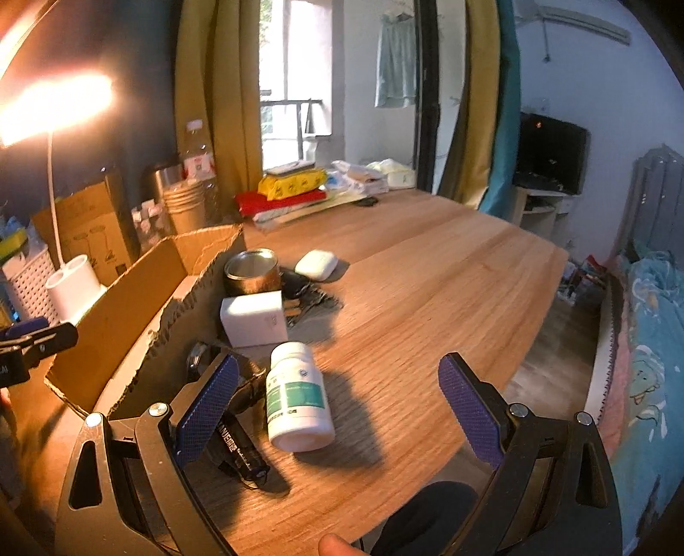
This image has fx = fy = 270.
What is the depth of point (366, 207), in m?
0.544
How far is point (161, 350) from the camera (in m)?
0.148
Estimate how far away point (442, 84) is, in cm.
93.4
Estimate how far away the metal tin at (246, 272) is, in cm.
26.0
